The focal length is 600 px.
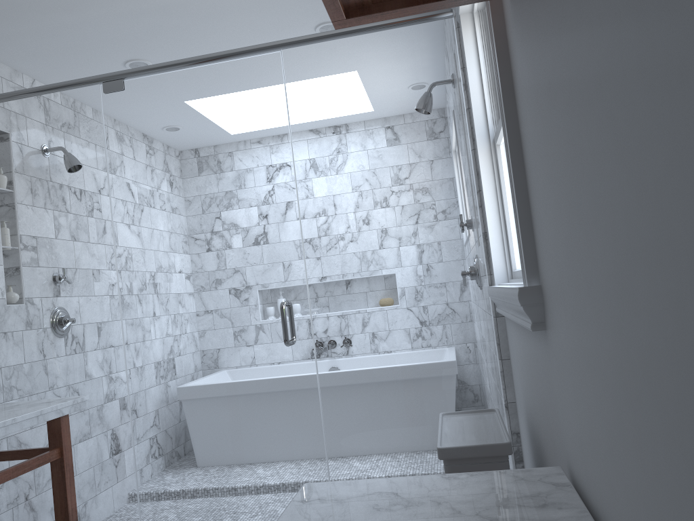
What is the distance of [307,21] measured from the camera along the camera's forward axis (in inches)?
119

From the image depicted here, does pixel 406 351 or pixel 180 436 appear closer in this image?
pixel 180 436

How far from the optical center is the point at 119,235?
623 cm

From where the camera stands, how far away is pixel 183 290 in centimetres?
658

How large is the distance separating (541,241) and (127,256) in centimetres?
563

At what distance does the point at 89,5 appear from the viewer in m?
2.63

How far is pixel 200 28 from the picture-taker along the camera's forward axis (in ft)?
9.71

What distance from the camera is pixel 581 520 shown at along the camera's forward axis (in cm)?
94

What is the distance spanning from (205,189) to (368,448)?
3.74m

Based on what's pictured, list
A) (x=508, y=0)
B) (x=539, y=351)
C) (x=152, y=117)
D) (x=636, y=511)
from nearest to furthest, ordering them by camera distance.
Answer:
(x=636, y=511)
(x=508, y=0)
(x=539, y=351)
(x=152, y=117)

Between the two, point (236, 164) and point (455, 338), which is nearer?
point (455, 338)

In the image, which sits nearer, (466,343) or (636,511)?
(636,511)

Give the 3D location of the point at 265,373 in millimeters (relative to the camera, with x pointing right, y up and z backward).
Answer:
(-840, -1160, -6180)

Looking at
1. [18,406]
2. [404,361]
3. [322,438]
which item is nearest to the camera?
[18,406]

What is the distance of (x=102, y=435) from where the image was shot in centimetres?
515

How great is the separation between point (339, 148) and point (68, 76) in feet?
14.1

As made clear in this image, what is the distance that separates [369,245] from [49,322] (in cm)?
332

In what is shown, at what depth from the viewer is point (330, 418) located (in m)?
5.30

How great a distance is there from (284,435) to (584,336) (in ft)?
15.4

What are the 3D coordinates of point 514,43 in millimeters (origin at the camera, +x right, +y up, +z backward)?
(338, 439, -1216)

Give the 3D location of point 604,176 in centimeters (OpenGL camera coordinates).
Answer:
(29, 10, -69)

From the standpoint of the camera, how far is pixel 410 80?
7137mm

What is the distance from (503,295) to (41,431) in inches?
182
